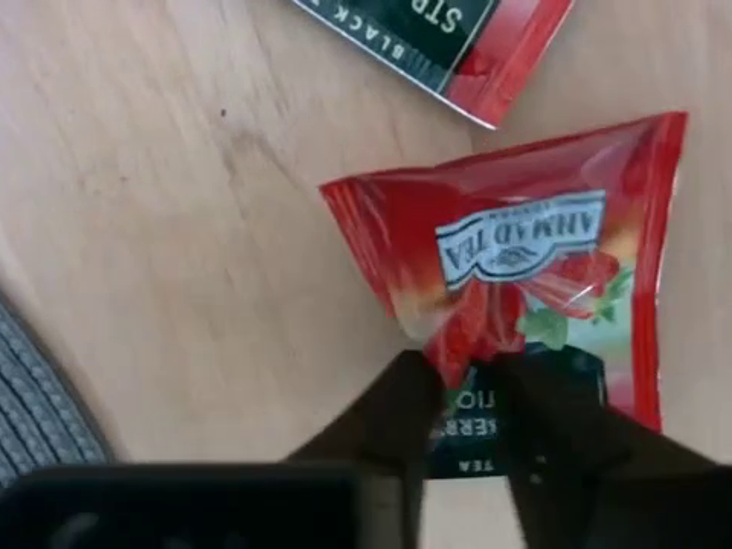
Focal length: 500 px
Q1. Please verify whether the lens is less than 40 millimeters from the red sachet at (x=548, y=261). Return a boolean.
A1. False

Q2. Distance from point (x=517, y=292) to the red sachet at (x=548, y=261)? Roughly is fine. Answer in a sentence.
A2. The distance is about 7 millimeters.

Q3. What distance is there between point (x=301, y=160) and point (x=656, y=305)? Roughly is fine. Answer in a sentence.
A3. It comes to 66 millimeters.

